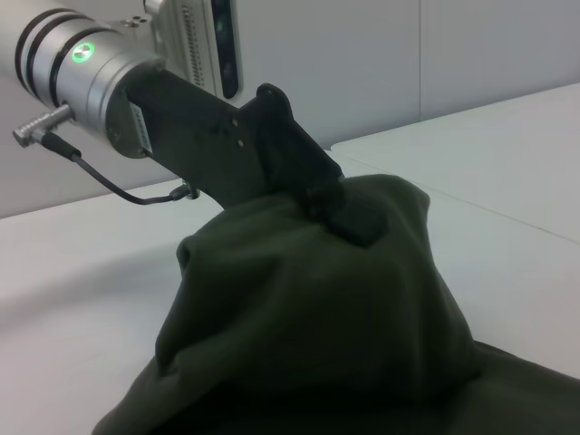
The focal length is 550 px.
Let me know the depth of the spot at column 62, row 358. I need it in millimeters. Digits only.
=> 411
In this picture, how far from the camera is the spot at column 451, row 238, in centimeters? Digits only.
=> 51
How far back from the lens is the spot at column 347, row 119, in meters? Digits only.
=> 0.89
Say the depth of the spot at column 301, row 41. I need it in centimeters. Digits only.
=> 81
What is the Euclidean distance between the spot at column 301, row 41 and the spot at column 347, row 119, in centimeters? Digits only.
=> 15
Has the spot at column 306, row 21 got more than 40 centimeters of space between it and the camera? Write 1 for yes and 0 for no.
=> 1
